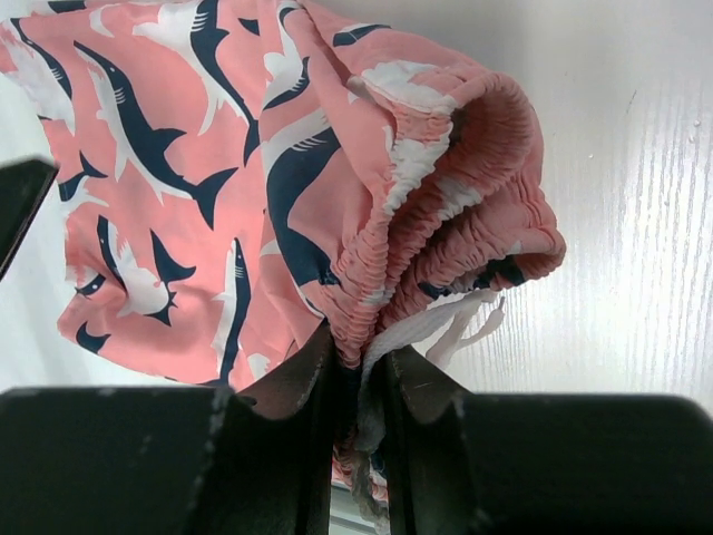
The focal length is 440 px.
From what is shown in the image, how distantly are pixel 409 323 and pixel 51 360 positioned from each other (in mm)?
619

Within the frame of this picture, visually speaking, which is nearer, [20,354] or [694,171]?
[694,171]

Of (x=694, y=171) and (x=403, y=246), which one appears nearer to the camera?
(x=403, y=246)

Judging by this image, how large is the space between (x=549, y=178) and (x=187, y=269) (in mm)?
273

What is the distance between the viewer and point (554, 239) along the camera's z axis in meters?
0.138

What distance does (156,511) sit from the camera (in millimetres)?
33

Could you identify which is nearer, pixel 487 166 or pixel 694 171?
pixel 487 166

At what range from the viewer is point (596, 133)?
235 millimetres

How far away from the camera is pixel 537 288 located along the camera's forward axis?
27.5 centimetres

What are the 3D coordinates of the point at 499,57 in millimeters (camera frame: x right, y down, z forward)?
(76, -119, 245)

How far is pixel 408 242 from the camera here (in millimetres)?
128

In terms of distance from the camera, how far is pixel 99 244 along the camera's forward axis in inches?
14.75

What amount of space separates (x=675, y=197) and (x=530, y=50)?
4.38 inches

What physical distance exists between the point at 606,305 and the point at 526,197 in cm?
16.3

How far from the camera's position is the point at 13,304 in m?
0.559

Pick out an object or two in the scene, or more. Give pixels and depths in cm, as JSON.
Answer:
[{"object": "gathered waistband", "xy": [446, 190], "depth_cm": 12.9}, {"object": "white drawstring", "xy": [423, 324], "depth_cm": 13.1}]

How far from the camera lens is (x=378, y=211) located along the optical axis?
0.119 m

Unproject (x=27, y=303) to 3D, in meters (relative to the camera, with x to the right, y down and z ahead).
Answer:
(-0.431, 0.048, 0.541)
